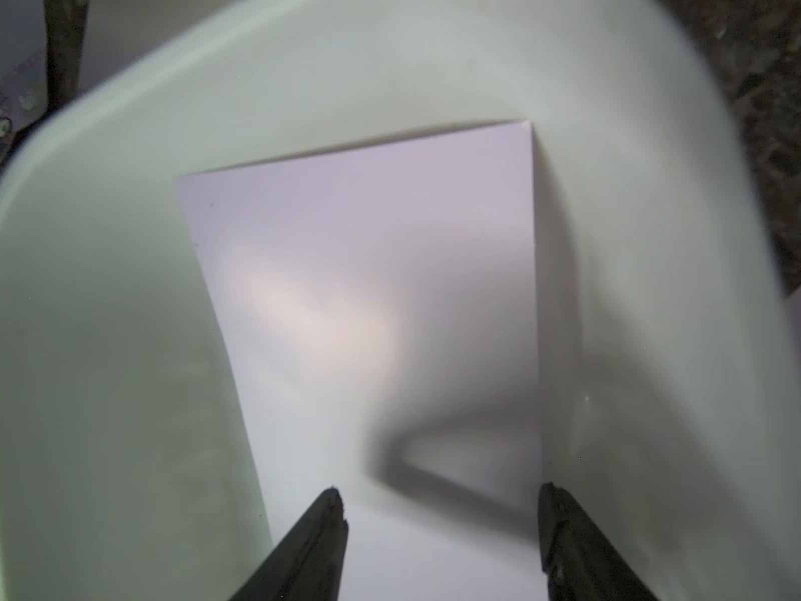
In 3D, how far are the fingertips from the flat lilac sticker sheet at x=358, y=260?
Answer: 0.067 metres
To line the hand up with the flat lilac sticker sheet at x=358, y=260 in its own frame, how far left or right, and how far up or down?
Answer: left by 0.024 metres / up by 0.057 metres
